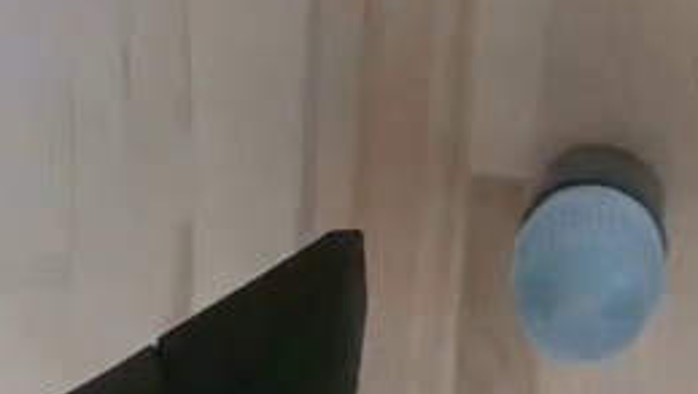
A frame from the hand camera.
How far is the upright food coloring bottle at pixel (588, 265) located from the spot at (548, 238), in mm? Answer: About 6 mm.
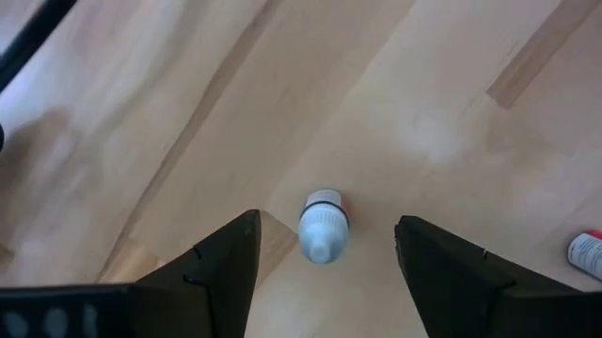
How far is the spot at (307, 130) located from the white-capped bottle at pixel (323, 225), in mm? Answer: About 46 mm.
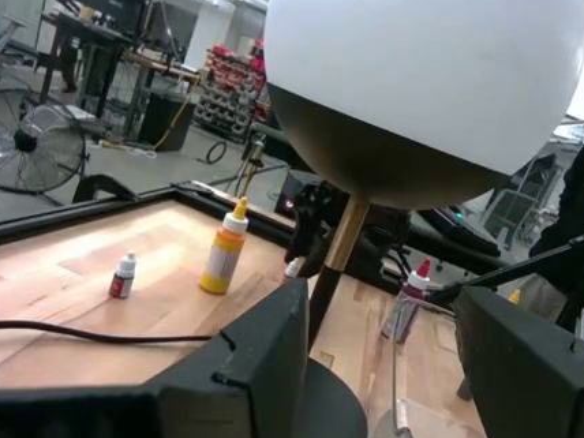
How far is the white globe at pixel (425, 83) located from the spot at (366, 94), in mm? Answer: About 34 mm.
